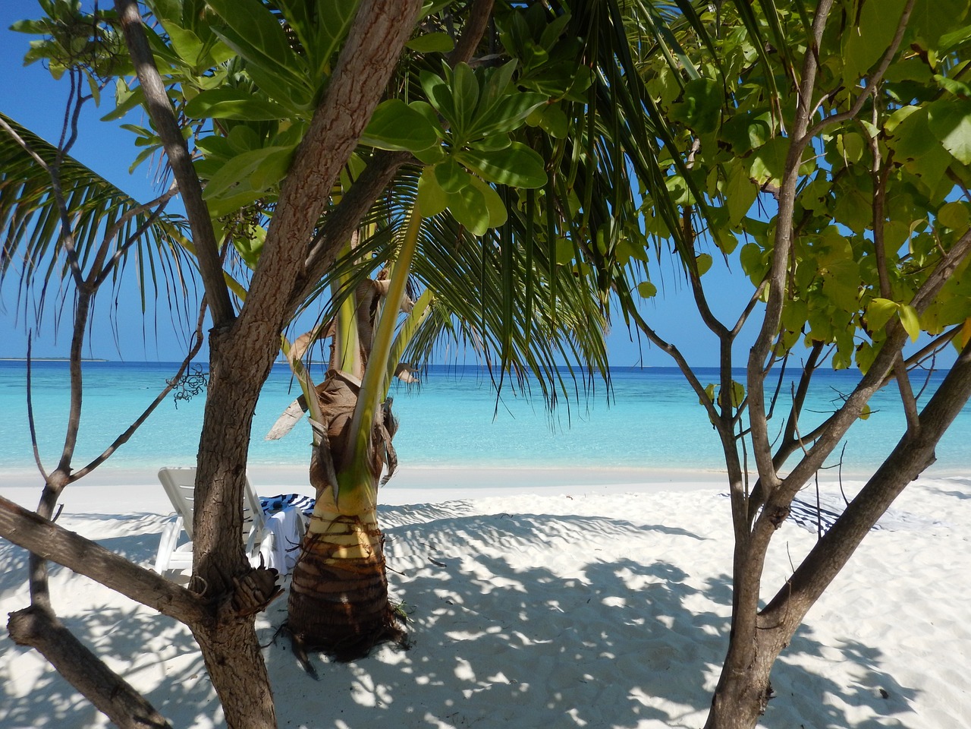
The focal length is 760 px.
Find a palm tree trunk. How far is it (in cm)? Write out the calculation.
Location: (343, 583)
Edges: (331, 490), (343, 659)
Size in the image = √((343 - 331)² + (659 - 490)²) = 169 px
True size ≈ 83.6 cm
Distance from the camera = focal length × true size / size in the image = 760 × 83.6 / 169 = 376.0 cm
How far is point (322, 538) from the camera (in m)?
3.714
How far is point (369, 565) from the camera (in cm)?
376.9
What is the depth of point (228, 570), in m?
2.018
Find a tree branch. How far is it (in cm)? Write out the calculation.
Location: (152, 405)
Edges: (72, 482), (204, 299)
Size in the image = √((204 - 72)² + (482 - 299)²) = 226 px
True size ≈ 66.4 cm
Distance from the camera = focal length × true size / size in the image = 760 × 66.4 / 226 = 223.3 cm
